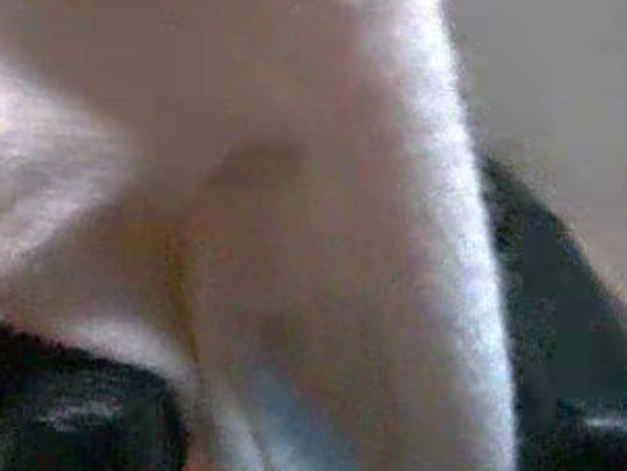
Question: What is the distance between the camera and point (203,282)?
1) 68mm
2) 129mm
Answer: 1)

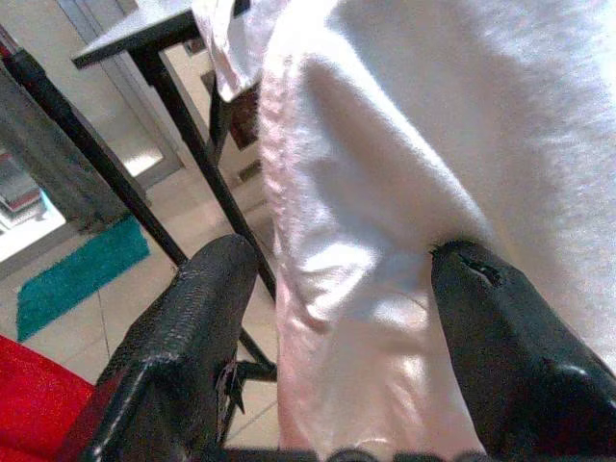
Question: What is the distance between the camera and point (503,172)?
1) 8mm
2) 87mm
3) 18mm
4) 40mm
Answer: 2)

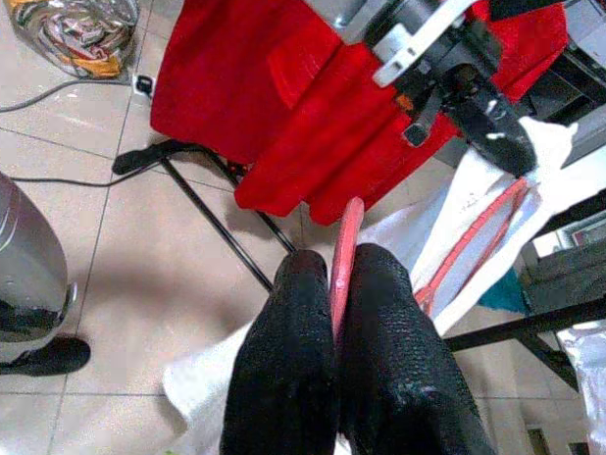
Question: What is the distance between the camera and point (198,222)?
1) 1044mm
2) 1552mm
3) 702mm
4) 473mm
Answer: 1)

